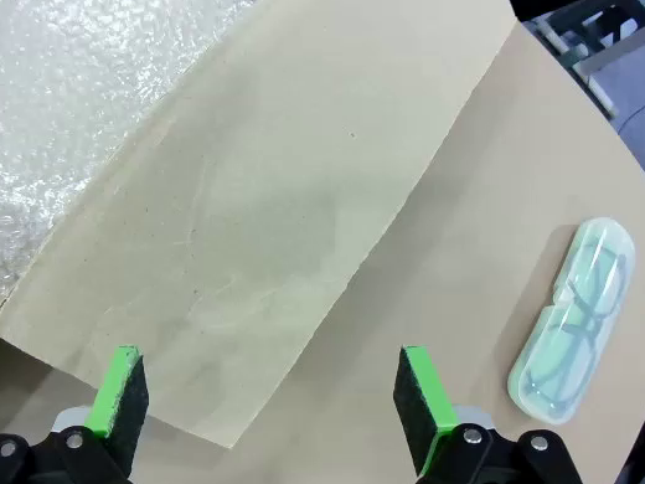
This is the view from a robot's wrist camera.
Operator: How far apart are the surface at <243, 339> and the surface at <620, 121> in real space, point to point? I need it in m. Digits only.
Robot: 2.079
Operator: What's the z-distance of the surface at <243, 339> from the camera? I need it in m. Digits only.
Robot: 0.190
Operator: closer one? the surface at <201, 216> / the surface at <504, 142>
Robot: surface at <201, 216>
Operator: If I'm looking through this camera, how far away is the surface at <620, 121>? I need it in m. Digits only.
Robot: 1.642
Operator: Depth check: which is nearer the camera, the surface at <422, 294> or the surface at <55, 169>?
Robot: surface at <55, 169>
